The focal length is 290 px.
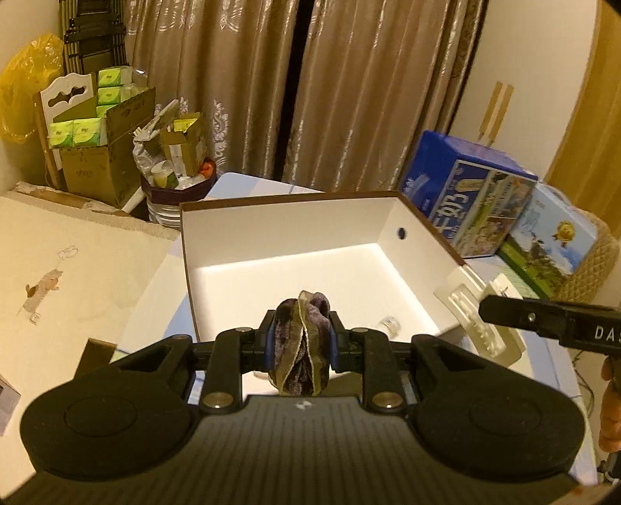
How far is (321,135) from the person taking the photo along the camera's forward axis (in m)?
1.43

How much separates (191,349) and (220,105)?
1.58 m

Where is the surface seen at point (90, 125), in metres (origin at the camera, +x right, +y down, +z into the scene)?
(-0.691, -0.391, 0.687)

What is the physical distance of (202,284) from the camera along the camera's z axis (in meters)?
0.39

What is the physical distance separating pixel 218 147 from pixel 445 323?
5.085 feet

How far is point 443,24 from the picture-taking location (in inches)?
34.98

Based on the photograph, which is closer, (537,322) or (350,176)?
(537,322)

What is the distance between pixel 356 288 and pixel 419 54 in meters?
1.21

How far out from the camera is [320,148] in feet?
4.84

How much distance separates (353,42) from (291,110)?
481 mm

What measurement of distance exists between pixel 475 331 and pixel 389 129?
53.89 inches

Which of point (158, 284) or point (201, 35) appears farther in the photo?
point (201, 35)

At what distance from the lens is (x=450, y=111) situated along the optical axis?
1147mm

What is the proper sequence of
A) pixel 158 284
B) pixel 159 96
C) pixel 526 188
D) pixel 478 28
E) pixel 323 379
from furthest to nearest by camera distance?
pixel 159 96 → pixel 478 28 → pixel 526 188 → pixel 158 284 → pixel 323 379

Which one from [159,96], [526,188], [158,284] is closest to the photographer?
[158,284]

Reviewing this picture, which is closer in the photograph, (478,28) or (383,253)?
(383,253)

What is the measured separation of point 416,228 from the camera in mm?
428

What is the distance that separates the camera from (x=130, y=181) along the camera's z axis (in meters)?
0.98

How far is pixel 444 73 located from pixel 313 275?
1.19 meters

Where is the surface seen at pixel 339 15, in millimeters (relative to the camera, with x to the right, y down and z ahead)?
(163, -1050, 1002)

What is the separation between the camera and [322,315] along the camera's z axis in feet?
0.41

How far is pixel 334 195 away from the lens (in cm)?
41.3

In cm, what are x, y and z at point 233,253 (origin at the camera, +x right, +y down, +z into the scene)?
(-10.2, 1.1, 41.2)
